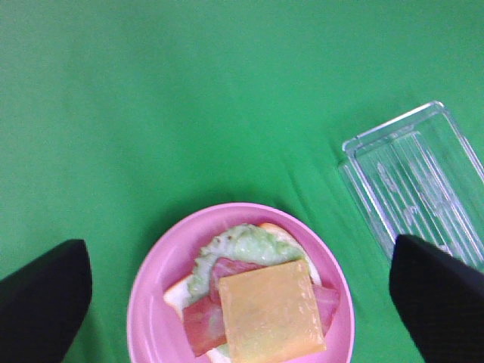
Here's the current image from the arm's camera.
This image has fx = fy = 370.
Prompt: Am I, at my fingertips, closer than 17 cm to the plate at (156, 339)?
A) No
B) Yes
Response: A) No

